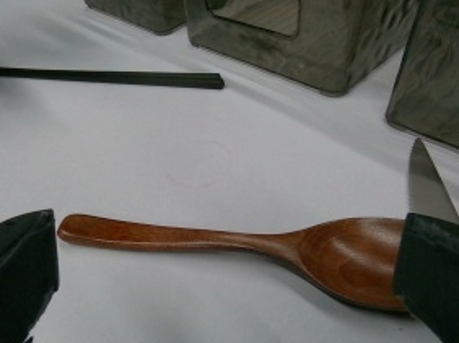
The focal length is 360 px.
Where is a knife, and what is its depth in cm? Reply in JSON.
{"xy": [432, 189], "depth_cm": 16.8}
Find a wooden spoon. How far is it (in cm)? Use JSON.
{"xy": [235, 247], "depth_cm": 15.7}
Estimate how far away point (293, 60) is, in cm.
23.4
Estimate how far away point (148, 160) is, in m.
0.217
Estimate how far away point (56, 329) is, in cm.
15.2
